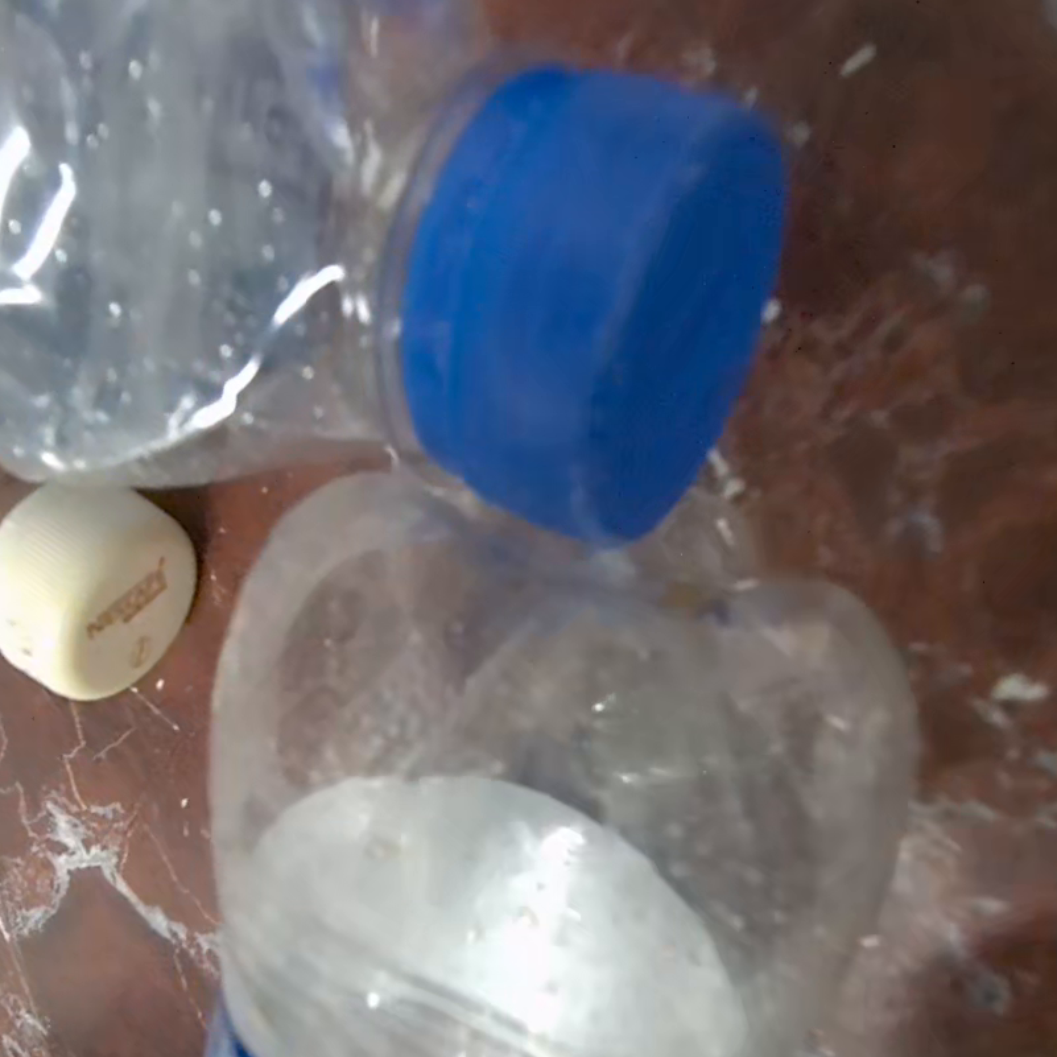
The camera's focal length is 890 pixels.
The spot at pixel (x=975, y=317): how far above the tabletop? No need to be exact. 0 millimetres
